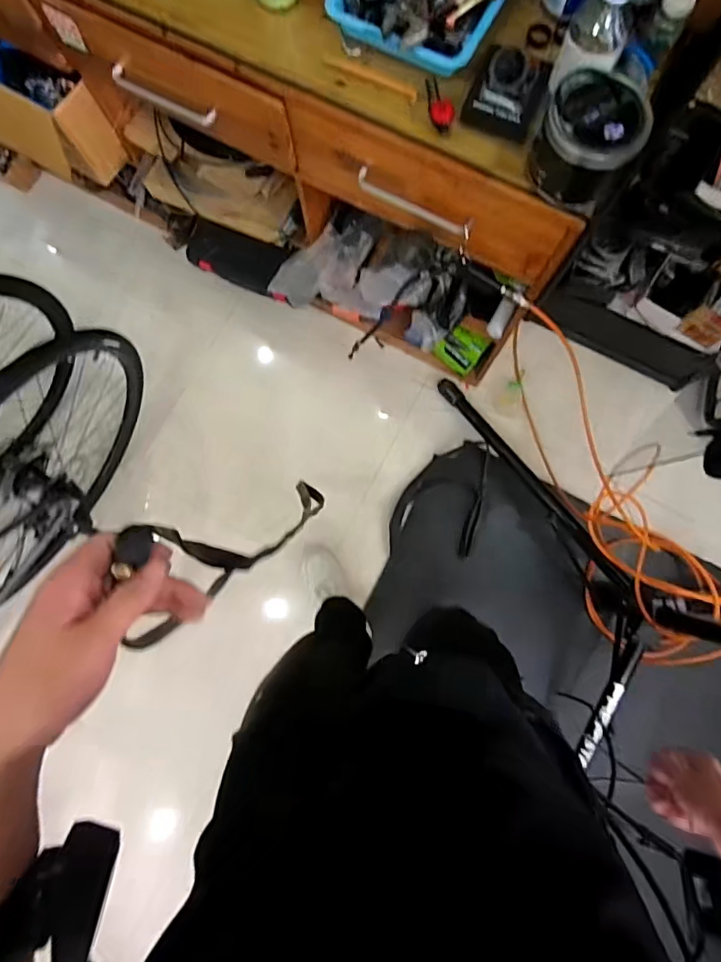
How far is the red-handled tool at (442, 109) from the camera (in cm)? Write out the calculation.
Edge pixels: (433, 77), (447, 133)
Actual span across the view ≈ 8.2 cm
Span in pixels = √((447 - 433)² + (133 - 77)²) = 58 px
Focal length ≈ 510 px
Depth = focal length × actual span / span in pixels = 510 × 8.2 / 58 = 72.1 cm
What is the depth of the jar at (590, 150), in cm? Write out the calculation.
Edge pixels: (626, 77), (544, 198)
Actual span across the view ≈ 18.9 cm
Span in pixels = √((626 - 544)² + (198 - 77)²) = 146 px
Depth = focal length × actual span / span in pixels = 510 × 18.9 / 146 = 66.0 cm
